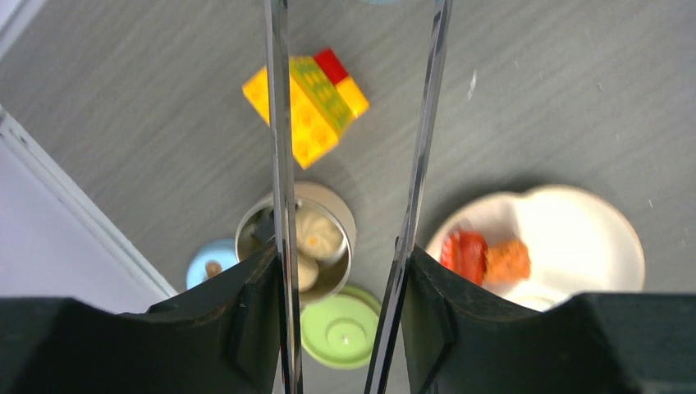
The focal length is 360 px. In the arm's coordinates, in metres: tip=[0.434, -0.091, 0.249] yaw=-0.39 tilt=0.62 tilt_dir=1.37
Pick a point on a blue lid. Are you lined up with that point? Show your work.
Blue lid: pixel (218, 250)
Going straight down, the gripper lands at: (374, 159)
Offset right in the image ≈ -0.175 m
Offset up in the image ≈ -0.106 m
Image right, in the arm's axes = (cos(yaw), sin(yaw)) = (cos(-0.39), sin(-0.39)) = (0.925, -0.380)
Image up, in the arm's axes = (-sin(yaw), cos(yaw)) = (0.380, 0.925)
Move = offset right × image right + offset up × image up = -0.175 × (0.925, -0.380) + (-0.106) × (0.380, 0.925) = (-0.202, -0.032) m
New position = tip + move = (0.434, -0.091) + (-0.202, -0.032) = (0.232, -0.123) m
Length of the move = √((-0.202)² + (-0.032)²) = 0.205 m
Lined up (within 0.02 m)? 0.205 ≥ 0.02, so no
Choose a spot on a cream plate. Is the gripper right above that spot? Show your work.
Cream plate: pixel (579, 235)
Going straight down, the gripper lands at: (374, 159)
Offset right in the image ≈ 0.200 m
Offset up in the image ≈ -0.066 m
Image right, in the arm's axes = (cos(yaw), sin(yaw)) = (cos(-0.39), sin(-0.39)) = (0.925, -0.380)
Image up, in the arm's axes = (-sin(yaw), cos(yaw)) = (0.380, 0.925)
Move = offset right × image right + offset up × image up = 0.200 × (0.925, -0.380) + (-0.066) × (0.380, 0.925) = (0.160, -0.137) m
New position = tip + move = (0.434, -0.091) + (0.160, -0.137) = (0.594, -0.228) m
Length of the move = √(0.160² + (-0.137)²) = 0.211 m
Lined up (within 0.02 m)? 0.211 ≥ 0.02, so no
